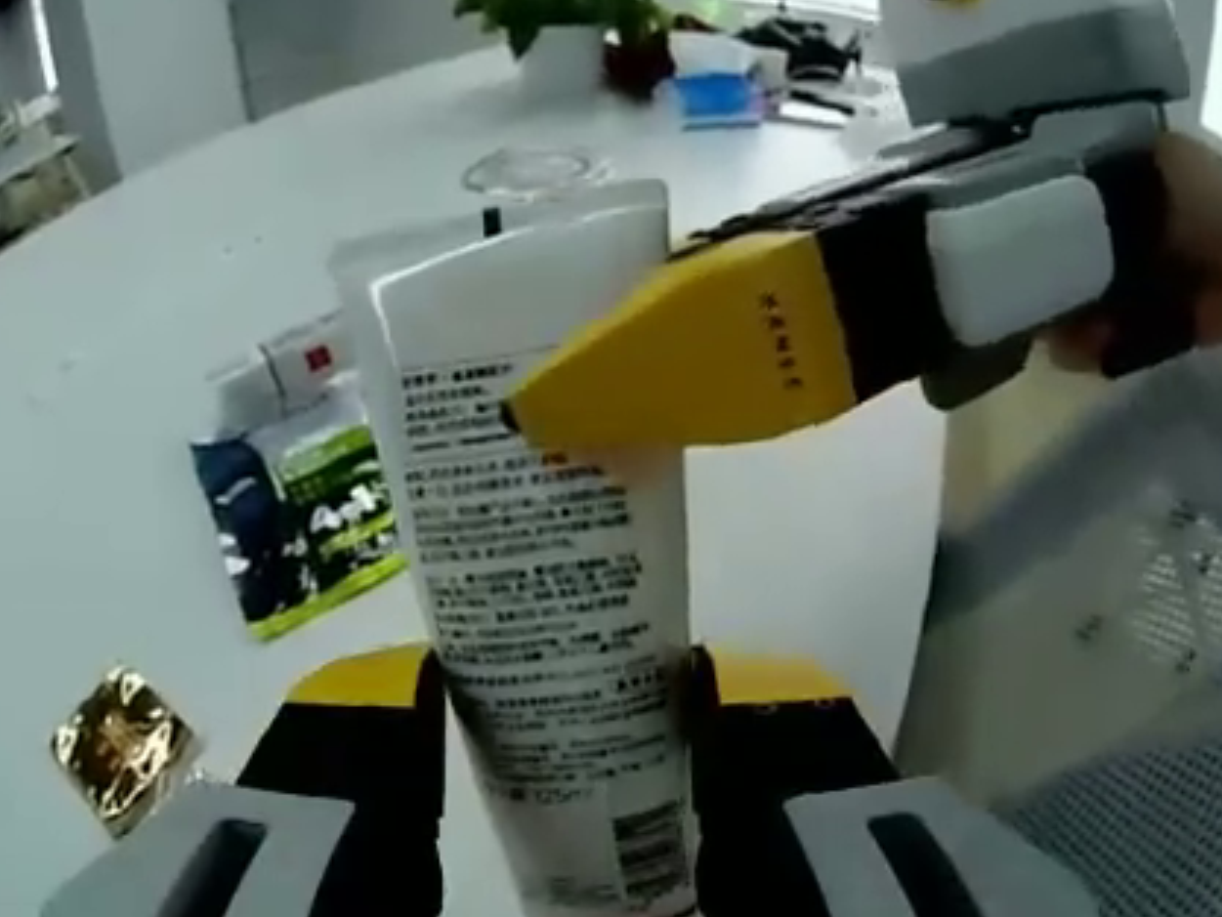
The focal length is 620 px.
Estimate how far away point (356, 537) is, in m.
0.271
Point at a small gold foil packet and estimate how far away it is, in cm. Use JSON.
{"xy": [121, 733], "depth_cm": 18.4}
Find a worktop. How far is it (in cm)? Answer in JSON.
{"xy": [77, 455], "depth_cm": 32.1}
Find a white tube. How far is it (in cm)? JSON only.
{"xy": [531, 602], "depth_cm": 9.7}
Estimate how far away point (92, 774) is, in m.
0.166
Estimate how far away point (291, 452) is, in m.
0.312
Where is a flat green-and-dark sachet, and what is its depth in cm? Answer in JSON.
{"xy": [297, 514], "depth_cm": 28.0}
